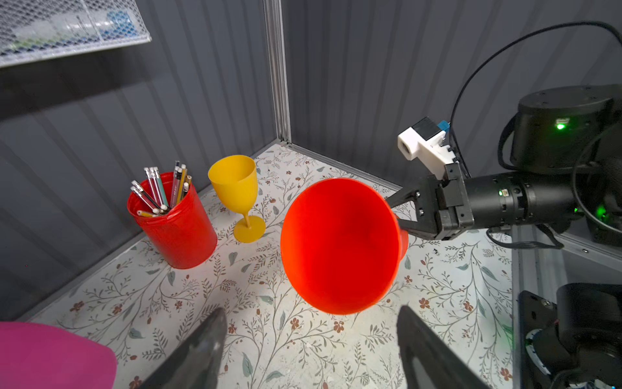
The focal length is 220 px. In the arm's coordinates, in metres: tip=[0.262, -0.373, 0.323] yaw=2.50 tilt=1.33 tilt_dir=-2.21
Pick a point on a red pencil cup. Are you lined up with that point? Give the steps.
Red pencil cup: pixel (180, 232)
Where the gripper would land if it went straight down: below the image
Gap right in the image ≈ -0.232 m
Gap up in the image ≈ 0.216 m
Image right, in the arm's axes = (cos(yaw), sin(yaw)) = (cos(2.50), sin(2.50)) = (-0.801, 0.598)
Image up, in the arm's axes = (-sin(yaw), cos(yaw)) = (-0.598, -0.801)
Move = gap right × image right + gap up × image up = -0.232 × (-0.801, 0.598) + 0.216 × (-0.598, -0.801) = (0.057, -0.312) m
Target = tip + move = (0.262, -0.373) + (0.057, -0.312) = (0.319, -0.685) m
Length of the move = √(0.057² + (-0.312)²) = 0.317 m
Lined up (within 0.02 m)? 0.317 ≥ 0.02, so no
